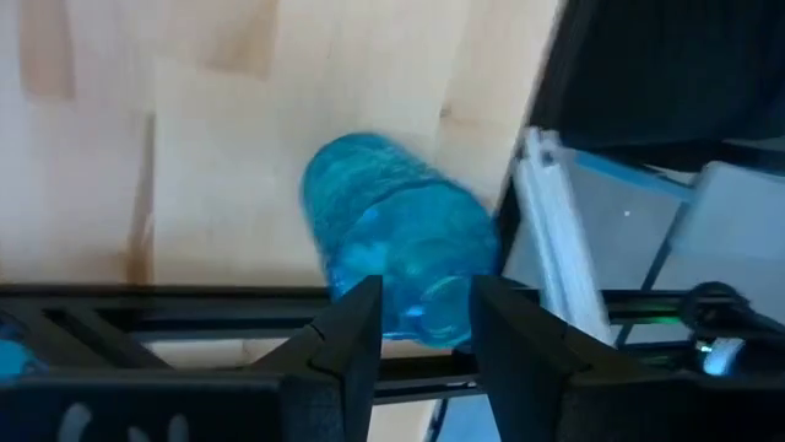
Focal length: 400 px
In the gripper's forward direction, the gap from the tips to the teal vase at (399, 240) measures 0.020 metres.
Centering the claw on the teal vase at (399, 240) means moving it 0.009 metres left and 0.008 metres up.
